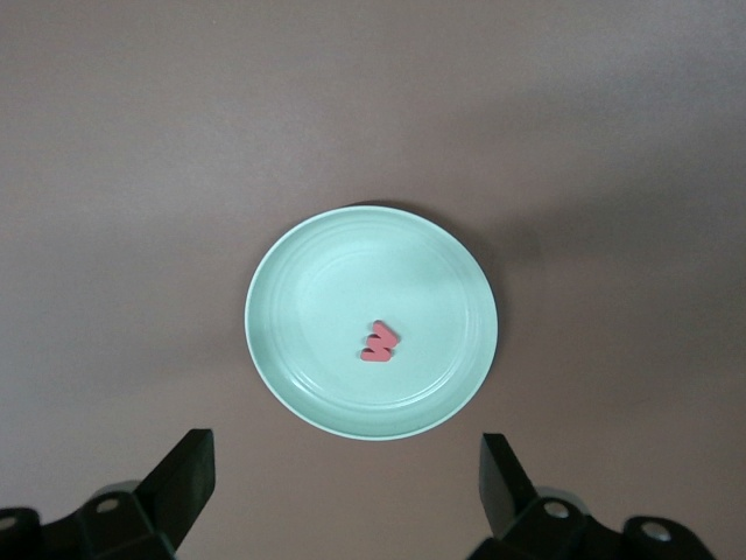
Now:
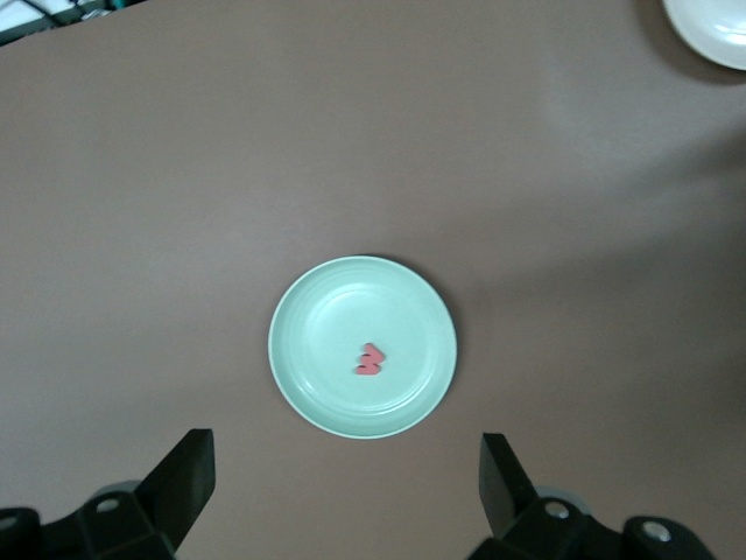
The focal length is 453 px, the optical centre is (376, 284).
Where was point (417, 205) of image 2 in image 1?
[451, 131]
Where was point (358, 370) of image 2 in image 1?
[364, 355]
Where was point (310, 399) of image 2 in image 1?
[302, 389]
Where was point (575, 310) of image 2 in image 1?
[661, 283]
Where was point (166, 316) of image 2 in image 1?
[110, 280]
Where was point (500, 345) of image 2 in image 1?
[554, 326]
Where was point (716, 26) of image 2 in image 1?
out of view
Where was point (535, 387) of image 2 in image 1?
[595, 380]
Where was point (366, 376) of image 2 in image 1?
[375, 362]
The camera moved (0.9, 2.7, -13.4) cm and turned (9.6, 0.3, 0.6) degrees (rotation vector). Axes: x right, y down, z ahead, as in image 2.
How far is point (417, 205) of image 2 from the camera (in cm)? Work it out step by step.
In image 1: (451, 131)
Lens distortion: small
Corrected for the turn = (451, 131) rotated by (-9.6, -0.3, -0.6) degrees = (444, 211)
Parallax in x = 444 - 417 = 27 px
Pixels from centre = 444 - 376 = 68 px
Depth = (focal length × move right - pixels from centre × move ahead) / parallax = (453 × 0.9 - 68 × (-13.4)) / 27 = (407.7 - (-911.2)) / 27 = 1318.9 / 27 = 48.8 cm
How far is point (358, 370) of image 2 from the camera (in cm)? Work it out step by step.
In image 1: (364, 355)
Lens distortion: small
Corrected for the turn = (364, 355) rotated by (-9.6, -0.3, -0.6) degrees = (362, 436)
Parallax in y = 436 - 370 = 66 px
Pixels from centre = 436 - 284 = 152 px
Depth = (focal length × move down - pixels from centre × move ahead) / parallax = (453 × 2.7 - 152 × (-13.4)) / 66 = (1223.1 - (-2036.8)) / 66 = 3259.9 / 66 = 49.4 cm
